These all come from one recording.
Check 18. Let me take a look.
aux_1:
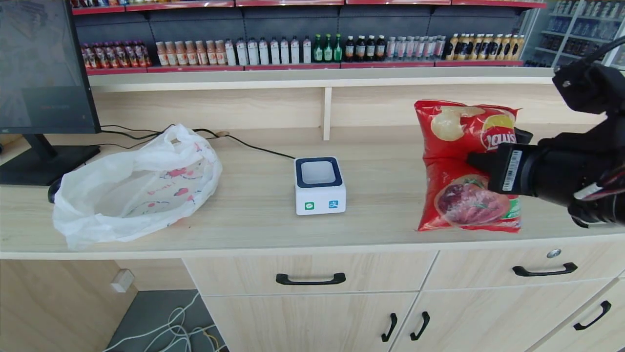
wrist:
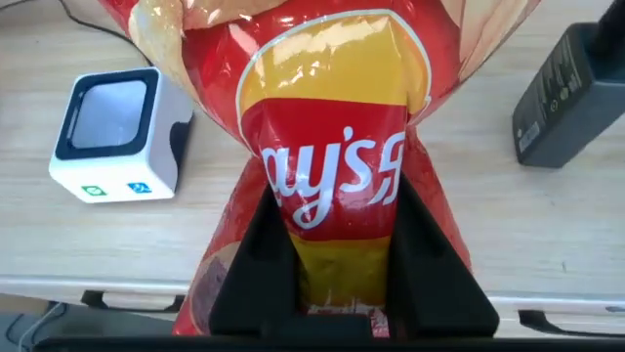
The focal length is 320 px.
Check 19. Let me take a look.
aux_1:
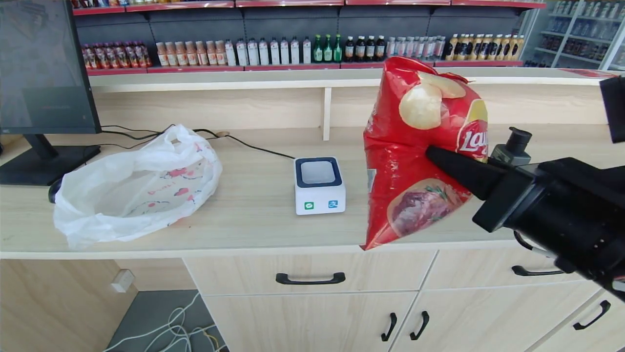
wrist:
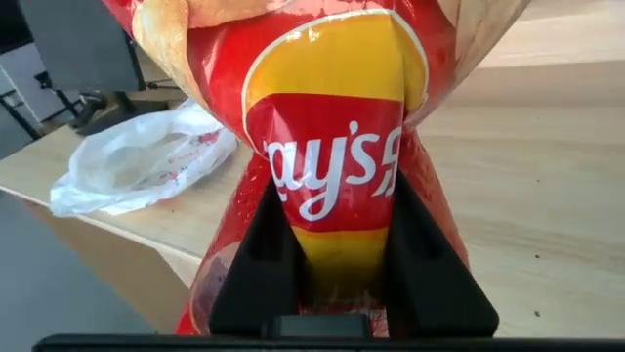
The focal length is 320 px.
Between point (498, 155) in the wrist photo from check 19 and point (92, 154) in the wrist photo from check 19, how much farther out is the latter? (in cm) 15.1
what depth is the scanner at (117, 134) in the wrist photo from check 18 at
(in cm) 27.8
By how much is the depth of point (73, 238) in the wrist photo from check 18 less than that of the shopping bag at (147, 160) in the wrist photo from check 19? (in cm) 30.7
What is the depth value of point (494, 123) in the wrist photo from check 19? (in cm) 44.4
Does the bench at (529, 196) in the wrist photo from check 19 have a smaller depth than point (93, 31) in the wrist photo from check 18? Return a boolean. True
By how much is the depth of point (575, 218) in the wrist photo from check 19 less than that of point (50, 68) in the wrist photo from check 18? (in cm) 12.5
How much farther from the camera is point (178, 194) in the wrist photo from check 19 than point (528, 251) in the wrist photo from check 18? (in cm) 21.3
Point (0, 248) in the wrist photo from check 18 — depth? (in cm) 30.3
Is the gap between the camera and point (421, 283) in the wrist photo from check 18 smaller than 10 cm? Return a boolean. True
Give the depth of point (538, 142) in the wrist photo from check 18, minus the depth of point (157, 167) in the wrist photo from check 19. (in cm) -34.2
